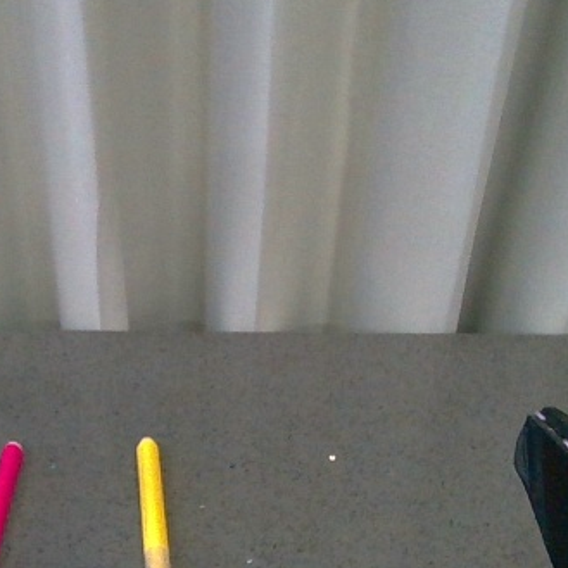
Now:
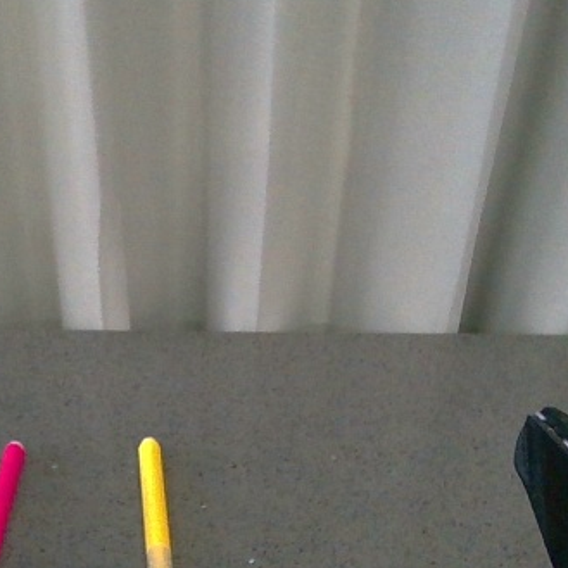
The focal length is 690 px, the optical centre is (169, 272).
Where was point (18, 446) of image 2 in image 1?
[16, 446]
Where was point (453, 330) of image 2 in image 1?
[451, 330]
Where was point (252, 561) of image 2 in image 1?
[250, 562]
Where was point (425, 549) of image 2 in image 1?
[423, 549]
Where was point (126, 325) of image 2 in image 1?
[125, 325]
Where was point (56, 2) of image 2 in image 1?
[53, 3]
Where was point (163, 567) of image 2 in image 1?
[161, 567]
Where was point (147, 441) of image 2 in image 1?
[145, 441]
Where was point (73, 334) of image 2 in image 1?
[71, 334]
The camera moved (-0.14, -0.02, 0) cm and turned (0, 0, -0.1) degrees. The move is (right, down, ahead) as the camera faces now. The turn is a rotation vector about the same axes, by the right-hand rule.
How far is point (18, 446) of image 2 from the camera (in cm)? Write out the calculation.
In image 1: (16, 446)
Lens distortion: small
With the camera's turn undone = (16, 446) rotated by (0, 0, 0.1) degrees = (16, 446)
Shift in x = 16 - 18 = -2 px, too small to triangulate
Depth by eye: about 50.2 cm
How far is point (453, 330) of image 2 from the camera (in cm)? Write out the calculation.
In image 1: (451, 330)
Lens distortion: small
With the camera's turn undone = (451, 330) rotated by (0, 0, 0.1) degrees = (451, 330)
Shift in x = 451 - 453 = -2 px, too small to triangulate
Depth by eye: about 64.1 cm
